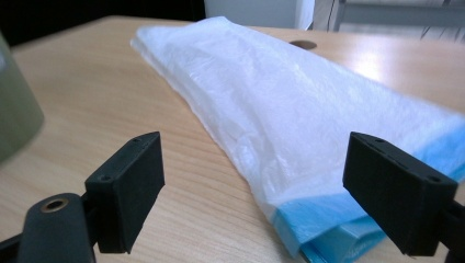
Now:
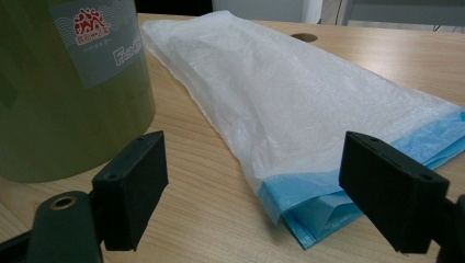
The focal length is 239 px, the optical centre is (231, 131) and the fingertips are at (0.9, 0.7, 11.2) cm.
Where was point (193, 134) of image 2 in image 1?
[196, 151]
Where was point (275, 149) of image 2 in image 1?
[285, 168]
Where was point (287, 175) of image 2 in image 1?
[302, 200]
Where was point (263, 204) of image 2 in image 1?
[278, 232]
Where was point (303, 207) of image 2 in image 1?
[322, 237]
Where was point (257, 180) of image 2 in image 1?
[270, 206]
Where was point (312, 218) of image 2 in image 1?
[332, 249]
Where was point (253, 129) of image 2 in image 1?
[260, 147]
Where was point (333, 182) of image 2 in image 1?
[351, 206]
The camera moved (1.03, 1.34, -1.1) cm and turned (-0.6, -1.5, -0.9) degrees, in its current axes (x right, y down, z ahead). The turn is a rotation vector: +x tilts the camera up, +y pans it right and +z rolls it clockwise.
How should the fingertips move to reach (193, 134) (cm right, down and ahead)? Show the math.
Match in image 1: (196, 151)
Lens distortion: small
Corrected for the turn = (196, 151) rotated by (0.6, 1.5, 0.9) degrees = (202, 148)
Shift in y = 148 - 134 = 14 px
Pixels from centre = 148 - 131 = 17 px
Depth = (focal length * move down - pixels from centre * move ahead) / shift = (239 * 1.34 - 17 * (-1.1)) / 14 = (320.26 - (-18.7)) / 14 = 338.96 / 14 = 24.2 cm
Right of the camera = (x - centre x) * depth / focal length = (193 - 231) * 24.2 / 239 = -3.8 cm
Down from the camera = (y - centre y) * depth / focal length = (134 - 131) * 24.2 / 239 = 0.3 cm
Offset = (right, down, depth) - fingertips = (-3.8, 0.3, 24.2) - (0.9, 0.7, 11.2) = (-4.7, -0.4, 13.0) cm
Is that point where the fingertips would close? no
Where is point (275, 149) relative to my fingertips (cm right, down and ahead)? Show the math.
Match in image 1: (285, 168)
Lens distortion: small
Corrected for the turn = (285, 168) rotated by (0.6, 1.5, 0.9) degrees = (291, 167)
Shift in y = 167 - 149 = 18 px
Pixels from centre = 167 - 131 = 36 px
Depth = (focal length * move down - pixels from centre * move ahead) / shift = (239 * 1.34 - 36 * (-1.1)) / 18 = (320.26 - (-39.6)) / 18 = 359.86 / 18 = 20.0 cm
Right of the camera = (x - centre x) * depth / focal length = (275 - 231) * 20.0 / 239 = 3.7 cm
Down from the camera = (y - centre y) * depth / focal length = (149 - 131) * 20.0 / 239 = 1.5 cm
Offset = (right, down, depth) - fingertips = (3.7, 1.5, 20.0) - (0.9, 0.7, 11.2) = (2.8, 0.8, 8.8) cm
Is that point where the fingertips would close? no
